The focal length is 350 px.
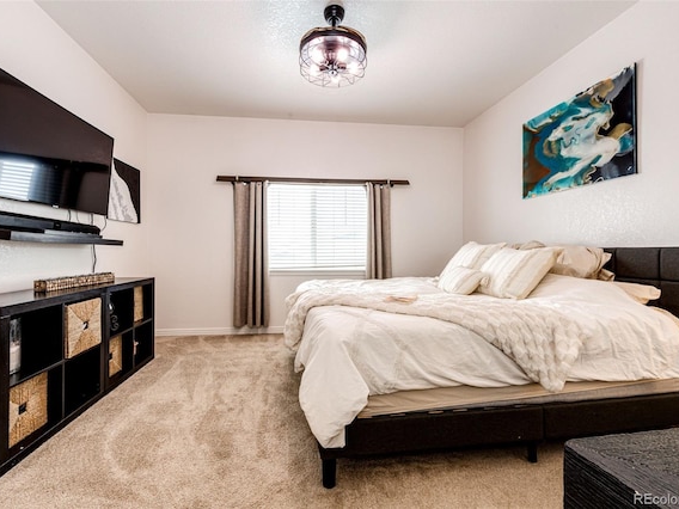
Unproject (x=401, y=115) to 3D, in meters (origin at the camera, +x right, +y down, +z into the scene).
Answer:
(0.73, -1.67, 4.24)

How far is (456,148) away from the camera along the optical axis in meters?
4.72

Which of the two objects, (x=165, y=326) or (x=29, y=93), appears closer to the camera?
(x=29, y=93)

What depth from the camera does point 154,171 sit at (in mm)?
4081

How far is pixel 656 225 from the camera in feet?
7.46

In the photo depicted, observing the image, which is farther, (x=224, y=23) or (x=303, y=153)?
(x=303, y=153)

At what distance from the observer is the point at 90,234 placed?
8.55 feet

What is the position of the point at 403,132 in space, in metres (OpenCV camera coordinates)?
(0.82, -1.59, 4.59)

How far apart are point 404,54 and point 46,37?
2.64 meters

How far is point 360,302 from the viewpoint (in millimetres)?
2063

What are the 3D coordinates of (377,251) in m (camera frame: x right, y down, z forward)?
(0.46, -0.04, 4.41)

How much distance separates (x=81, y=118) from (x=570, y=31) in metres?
3.78

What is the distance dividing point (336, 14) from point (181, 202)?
278 cm

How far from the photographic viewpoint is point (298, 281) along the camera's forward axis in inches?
172

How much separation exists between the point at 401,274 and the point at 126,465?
11.7ft

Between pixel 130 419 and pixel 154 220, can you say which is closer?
pixel 130 419

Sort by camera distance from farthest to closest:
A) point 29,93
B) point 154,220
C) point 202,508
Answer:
1. point 154,220
2. point 29,93
3. point 202,508

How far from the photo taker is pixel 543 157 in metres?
3.18

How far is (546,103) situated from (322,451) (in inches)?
131

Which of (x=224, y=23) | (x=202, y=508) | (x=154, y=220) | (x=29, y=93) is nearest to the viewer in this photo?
(x=202, y=508)

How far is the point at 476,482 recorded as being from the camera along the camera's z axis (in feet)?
5.18

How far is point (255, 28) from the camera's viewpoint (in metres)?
2.55

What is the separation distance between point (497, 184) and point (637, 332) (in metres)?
2.44
